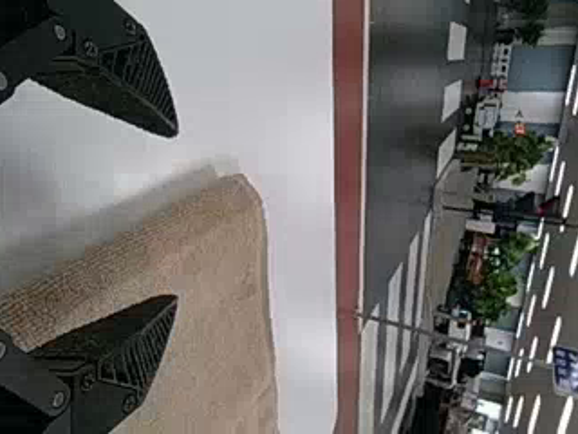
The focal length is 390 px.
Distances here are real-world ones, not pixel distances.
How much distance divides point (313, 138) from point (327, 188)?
0.07 metres

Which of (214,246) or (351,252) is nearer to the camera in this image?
(214,246)

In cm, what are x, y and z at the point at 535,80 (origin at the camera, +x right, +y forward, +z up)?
(831.7, 1241.5, 461.4)

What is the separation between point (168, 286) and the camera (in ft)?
0.94

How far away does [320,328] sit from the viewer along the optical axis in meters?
0.53

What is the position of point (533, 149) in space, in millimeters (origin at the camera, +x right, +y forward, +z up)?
(5333, 8042, 1479)

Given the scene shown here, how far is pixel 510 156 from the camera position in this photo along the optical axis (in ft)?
25.98

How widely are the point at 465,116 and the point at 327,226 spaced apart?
9.34 meters

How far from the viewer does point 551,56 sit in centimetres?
1193.9

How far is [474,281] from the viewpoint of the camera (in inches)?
404.62

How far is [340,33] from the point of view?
8.127 ft

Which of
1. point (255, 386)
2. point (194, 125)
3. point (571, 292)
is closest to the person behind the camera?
point (194, 125)

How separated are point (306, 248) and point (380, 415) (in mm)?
5343

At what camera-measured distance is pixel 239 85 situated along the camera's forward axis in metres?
0.32

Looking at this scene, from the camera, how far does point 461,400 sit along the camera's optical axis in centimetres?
874.5

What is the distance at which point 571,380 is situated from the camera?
2.50 m

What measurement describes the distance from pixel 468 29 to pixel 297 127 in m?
8.43

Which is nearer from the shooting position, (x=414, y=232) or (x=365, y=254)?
(x=365, y=254)

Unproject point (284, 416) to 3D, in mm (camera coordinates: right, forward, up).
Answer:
(-5, 484, -246)

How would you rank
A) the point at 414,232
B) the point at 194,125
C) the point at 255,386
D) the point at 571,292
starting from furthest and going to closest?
1. the point at 571,292
2. the point at 414,232
3. the point at 255,386
4. the point at 194,125

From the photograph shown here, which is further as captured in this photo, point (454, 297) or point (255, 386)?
point (454, 297)

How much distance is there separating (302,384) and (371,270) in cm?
341.0

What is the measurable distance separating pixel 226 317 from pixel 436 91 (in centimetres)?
569.8
